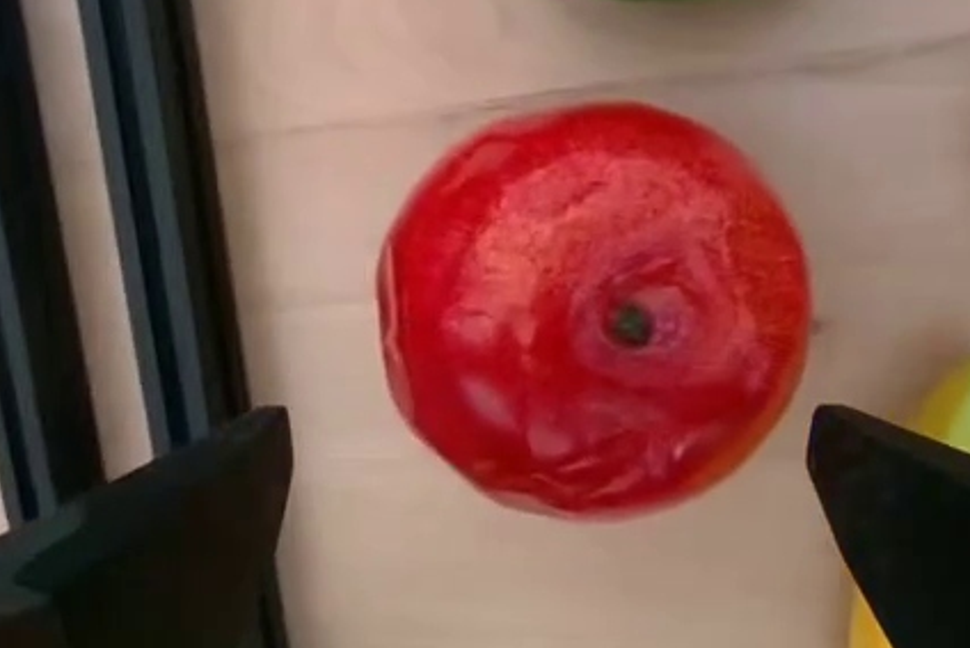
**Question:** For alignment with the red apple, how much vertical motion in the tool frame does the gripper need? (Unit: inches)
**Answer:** up 0.9

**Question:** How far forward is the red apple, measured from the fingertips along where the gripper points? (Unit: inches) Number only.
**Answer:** 0.3

